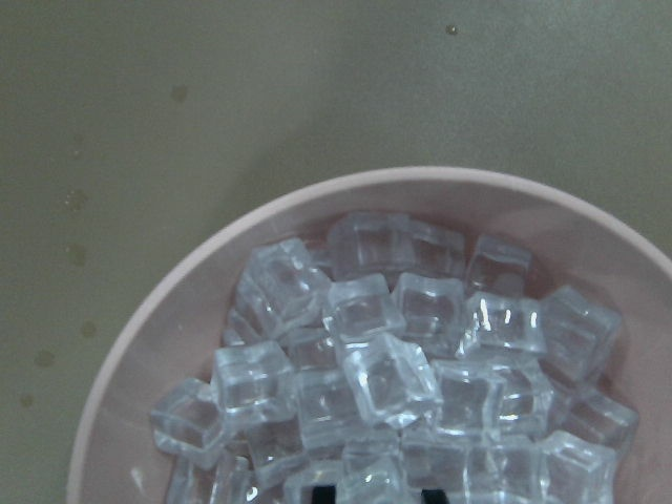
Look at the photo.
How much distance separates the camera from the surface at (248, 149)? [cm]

22.7 cm.

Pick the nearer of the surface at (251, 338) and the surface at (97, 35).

The surface at (251, 338).

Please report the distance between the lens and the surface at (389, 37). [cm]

22.5 cm.

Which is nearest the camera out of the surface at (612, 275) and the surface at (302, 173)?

The surface at (612, 275).

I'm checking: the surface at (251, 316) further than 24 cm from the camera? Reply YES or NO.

NO.

